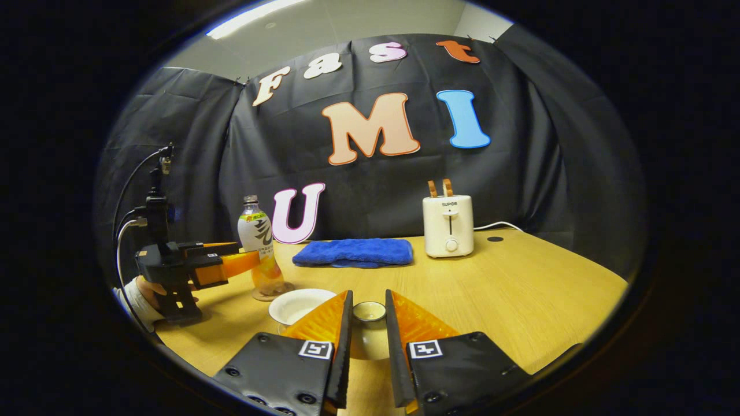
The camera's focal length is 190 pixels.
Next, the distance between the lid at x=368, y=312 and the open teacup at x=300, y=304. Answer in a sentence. The distance separating the lid at x=368, y=312 and the open teacup at x=300, y=304 is roughly 5.0 in.
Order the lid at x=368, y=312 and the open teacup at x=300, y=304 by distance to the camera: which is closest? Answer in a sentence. Looking at the lid at x=368, y=312 and the open teacup at x=300, y=304, the camera sits closer to the lid.
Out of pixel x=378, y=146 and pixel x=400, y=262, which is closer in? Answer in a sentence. Of the two, pixel x=378, y=146 and pixel x=400, y=262, the one nearest the camera is pixel x=400, y=262.
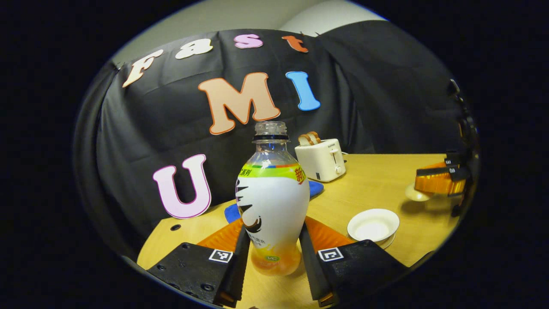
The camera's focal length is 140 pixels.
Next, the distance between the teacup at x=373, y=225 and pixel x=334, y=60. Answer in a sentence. The distance separating the teacup at x=373, y=225 and pixel x=334, y=60 is roughly 52.8 in.
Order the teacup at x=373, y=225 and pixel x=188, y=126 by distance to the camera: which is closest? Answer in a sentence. Looking at the teacup at x=373, y=225 and pixel x=188, y=126, the camera sits closer to the teacup at x=373, y=225.
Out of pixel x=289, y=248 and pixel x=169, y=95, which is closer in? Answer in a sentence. Of the two, pixel x=289, y=248 and pixel x=169, y=95, the one nearest the camera is pixel x=289, y=248.
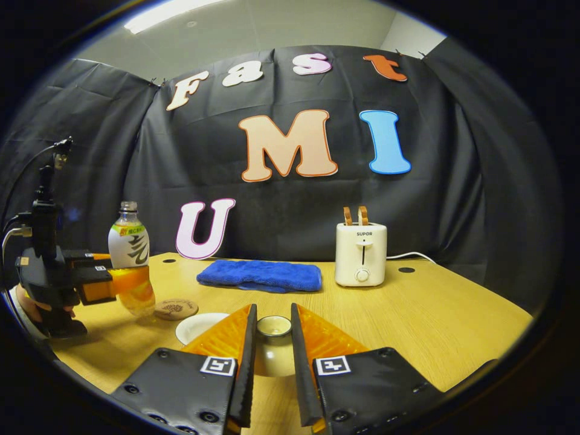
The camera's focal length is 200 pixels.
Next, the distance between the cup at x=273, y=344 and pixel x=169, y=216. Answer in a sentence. The distance separating the cup at x=273, y=344 and pixel x=169, y=216 is roughly 38.7 in.
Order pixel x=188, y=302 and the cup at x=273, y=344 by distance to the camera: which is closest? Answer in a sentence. Looking at pixel x=188, y=302 and the cup at x=273, y=344, the camera sits closer to the cup at x=273, y=344.
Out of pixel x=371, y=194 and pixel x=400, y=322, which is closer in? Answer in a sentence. Of the two, pixel x=371, y=194 and pixel x=400, y=322, the one nearest the camera is pixel x=400, y=322.
